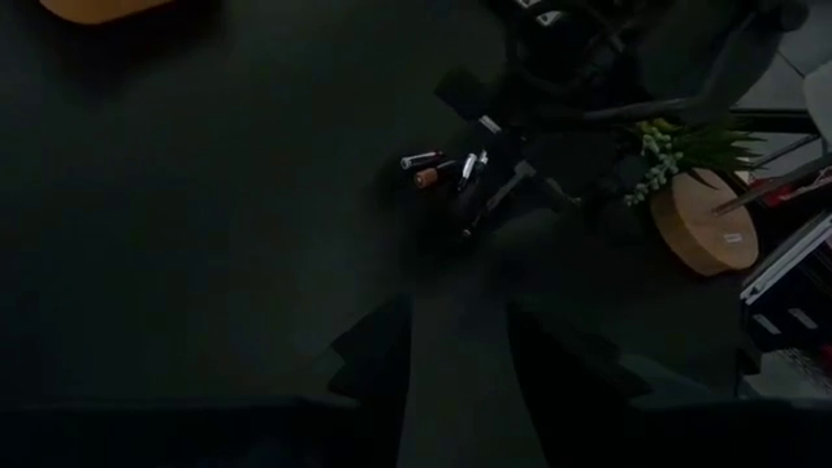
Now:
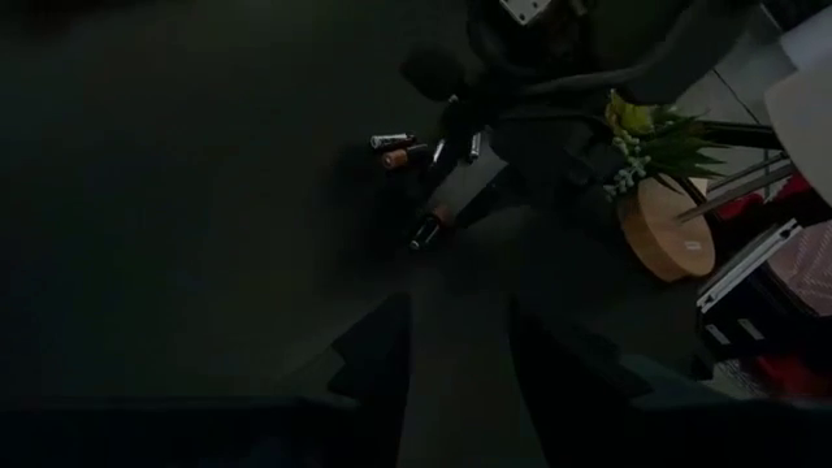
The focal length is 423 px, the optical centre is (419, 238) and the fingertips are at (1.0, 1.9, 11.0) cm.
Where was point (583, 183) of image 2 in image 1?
[612, 191]
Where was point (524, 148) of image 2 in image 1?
[554, 160]
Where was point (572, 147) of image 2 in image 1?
[601, 159]
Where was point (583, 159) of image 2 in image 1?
[612, 169]
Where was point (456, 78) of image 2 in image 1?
[490, 97]
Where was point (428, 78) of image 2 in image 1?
[462, 99]
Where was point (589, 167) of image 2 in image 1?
[618, 176]
